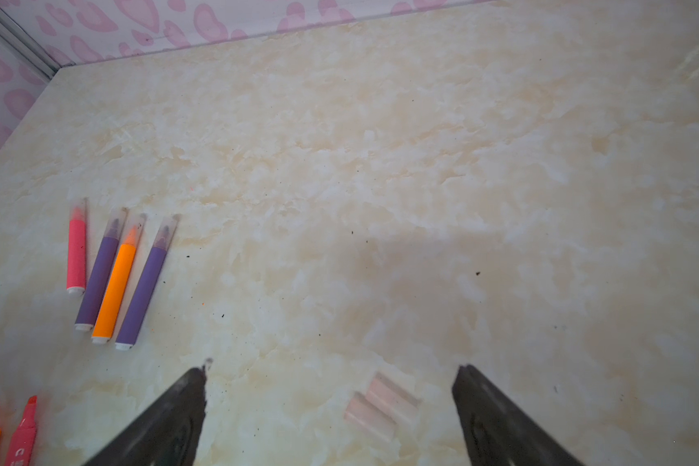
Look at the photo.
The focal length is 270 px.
**Question:** Taking the purple pen at pixel (141, 297) as the fixed target, in which direction, right or left, must the pink pen at pixel (19, 452) travel within the frame?
**Answer:** right

**Question:** Going by the photo, to move the pink pen at pixel (19, 452) to where the pen cap at pixel (166, 231) is, would you go right or left?
**Answer:** right

**Question:** Given the fingertips' 20 centimeters straight-line range, does the orange pen at pixel (120, 275) lie out of range?
**Answer:** yes

**Question:** Which direction in the image, down or up, should the purple pen at pixel (141, 297) be moved toward the pink pen at pixel (19, 452)?
**Answer:** down

**Question:** On the screen, to get to the pink pen at pixel (19, 452), which vertical direction does the pen cap at pixel (166, 231) need to take?
**Answer:** down

